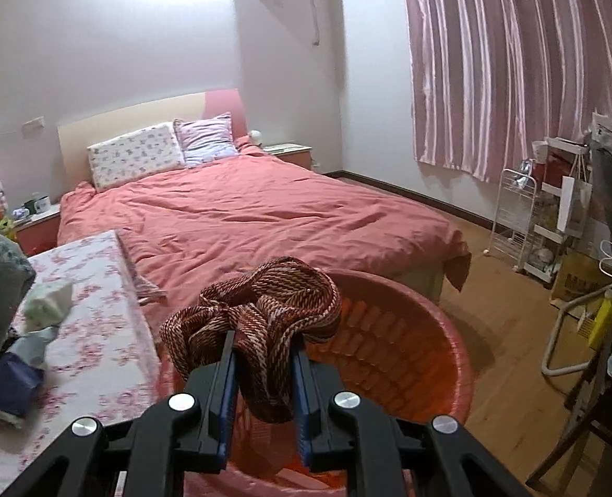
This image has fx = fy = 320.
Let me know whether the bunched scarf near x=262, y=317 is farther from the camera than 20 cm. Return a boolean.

false

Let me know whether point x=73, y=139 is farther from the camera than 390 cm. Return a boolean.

false

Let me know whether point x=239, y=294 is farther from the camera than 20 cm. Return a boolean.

false

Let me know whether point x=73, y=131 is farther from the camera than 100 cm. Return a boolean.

true

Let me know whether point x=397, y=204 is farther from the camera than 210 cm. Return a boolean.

false

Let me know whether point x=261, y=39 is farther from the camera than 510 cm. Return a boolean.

false

